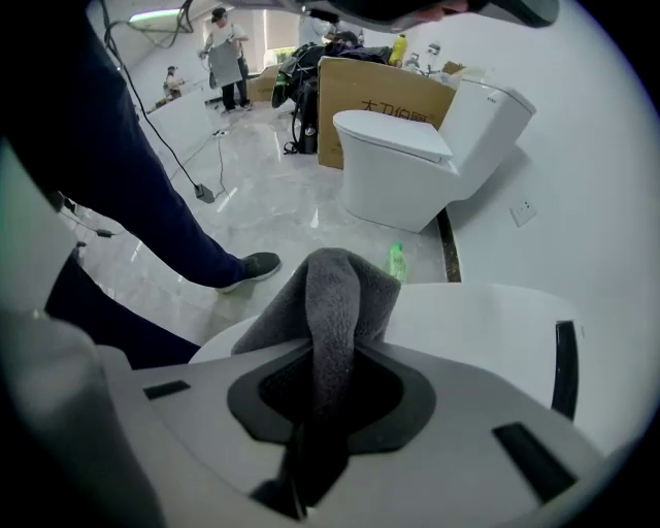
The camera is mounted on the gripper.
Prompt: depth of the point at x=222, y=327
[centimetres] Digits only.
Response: 52.0

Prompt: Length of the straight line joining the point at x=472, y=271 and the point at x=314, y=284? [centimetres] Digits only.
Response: 69.4

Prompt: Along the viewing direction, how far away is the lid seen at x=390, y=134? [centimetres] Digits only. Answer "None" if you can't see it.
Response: 40.1

